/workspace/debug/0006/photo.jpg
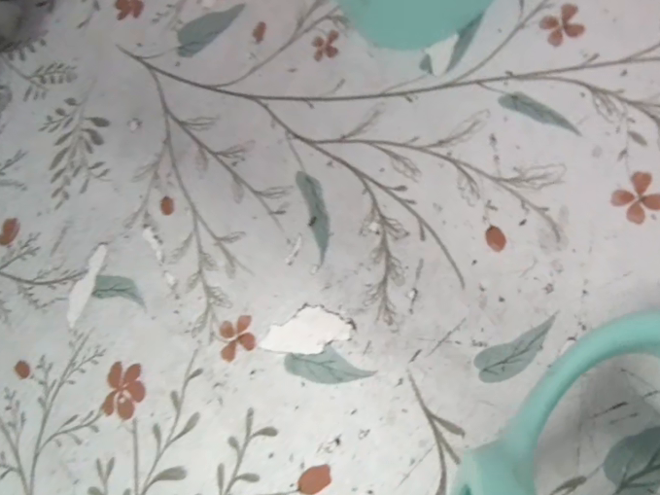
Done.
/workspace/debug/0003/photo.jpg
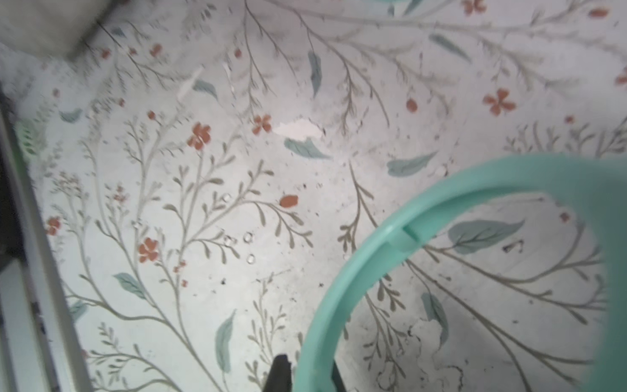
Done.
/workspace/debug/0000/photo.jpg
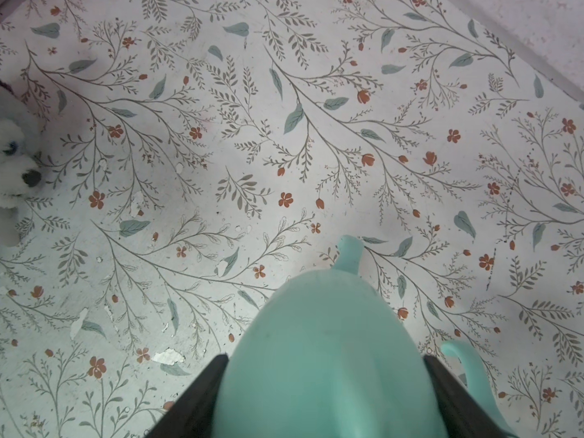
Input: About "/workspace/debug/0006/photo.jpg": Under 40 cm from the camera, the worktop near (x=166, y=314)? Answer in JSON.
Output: {"answer": true}
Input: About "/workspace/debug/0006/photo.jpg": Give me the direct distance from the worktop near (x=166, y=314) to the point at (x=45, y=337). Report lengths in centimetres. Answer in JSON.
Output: {"answer_cm": 5.5}
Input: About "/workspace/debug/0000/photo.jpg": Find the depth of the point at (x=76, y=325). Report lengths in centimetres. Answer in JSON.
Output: {"answer_cm": 31.8}
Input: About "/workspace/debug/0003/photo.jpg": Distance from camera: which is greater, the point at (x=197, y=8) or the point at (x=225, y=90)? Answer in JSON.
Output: {"answer": "point at (x=197, y=8)"}
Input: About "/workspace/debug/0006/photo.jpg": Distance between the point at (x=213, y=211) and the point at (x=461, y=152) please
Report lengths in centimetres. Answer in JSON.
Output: {"answer_cm": 9.4}
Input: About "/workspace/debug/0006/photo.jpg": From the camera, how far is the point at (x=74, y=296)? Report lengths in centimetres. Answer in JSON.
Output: {"answer_cm": 26.9}
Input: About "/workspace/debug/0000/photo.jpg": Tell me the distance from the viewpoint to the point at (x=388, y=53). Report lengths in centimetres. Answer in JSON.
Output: {"answer_cm": 33.2}
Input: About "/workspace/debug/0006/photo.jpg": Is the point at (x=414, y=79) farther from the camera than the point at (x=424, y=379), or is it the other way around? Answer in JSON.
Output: {"answer": "point at (x=414, y=79)"}
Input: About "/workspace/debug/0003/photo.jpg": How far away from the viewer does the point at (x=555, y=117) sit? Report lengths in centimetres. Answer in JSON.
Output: {"answer_cm": 14.3}
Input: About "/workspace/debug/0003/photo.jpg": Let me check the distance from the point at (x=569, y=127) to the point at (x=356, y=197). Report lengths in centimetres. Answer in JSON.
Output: {"answer_cm": 10.3}
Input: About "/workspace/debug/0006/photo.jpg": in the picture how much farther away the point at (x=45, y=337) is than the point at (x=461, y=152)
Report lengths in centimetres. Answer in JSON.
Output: {"answer_cm": 6.3}
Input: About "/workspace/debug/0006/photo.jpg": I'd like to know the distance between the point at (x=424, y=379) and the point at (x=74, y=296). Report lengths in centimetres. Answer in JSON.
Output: {"answer_cm": 14.8}
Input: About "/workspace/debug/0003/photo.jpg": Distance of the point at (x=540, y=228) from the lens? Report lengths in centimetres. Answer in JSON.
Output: {"answer_cm": 12.9}
